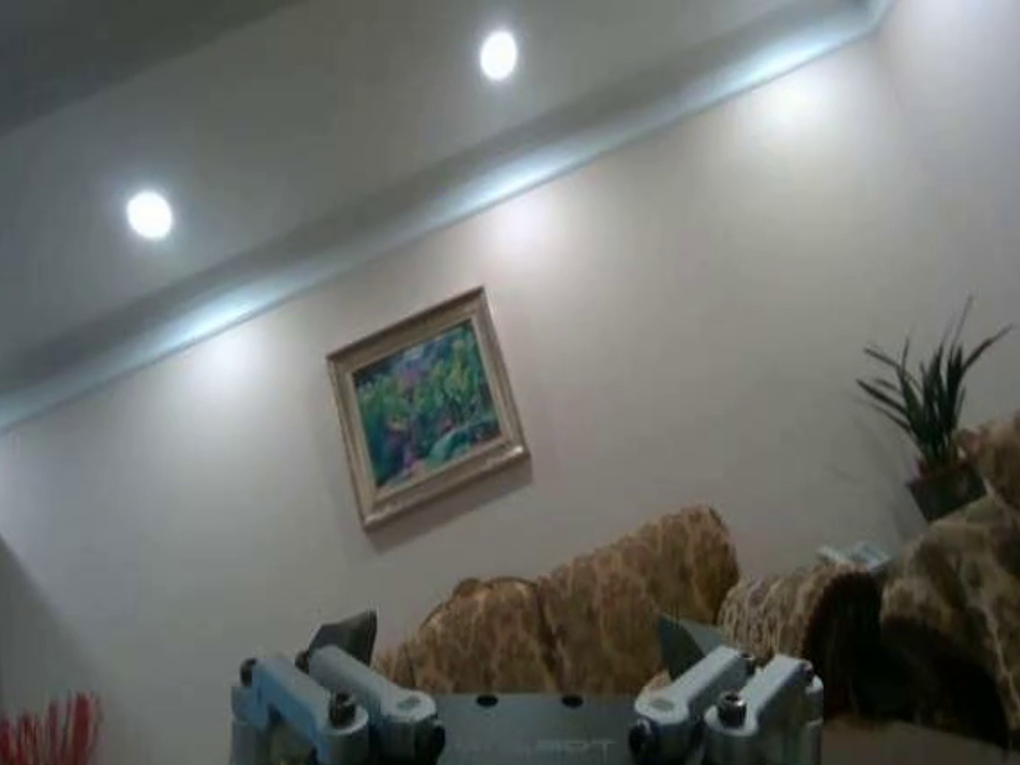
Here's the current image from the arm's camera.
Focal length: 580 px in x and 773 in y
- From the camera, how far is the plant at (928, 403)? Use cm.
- 238.9 centimeters
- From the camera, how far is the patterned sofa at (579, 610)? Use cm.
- 225.7 centimeters
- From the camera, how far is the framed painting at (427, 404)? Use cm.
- 278.4 centimeters
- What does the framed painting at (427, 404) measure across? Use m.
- 0.819 meters
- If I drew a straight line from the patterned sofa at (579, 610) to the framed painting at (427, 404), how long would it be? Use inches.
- 40.9 inches
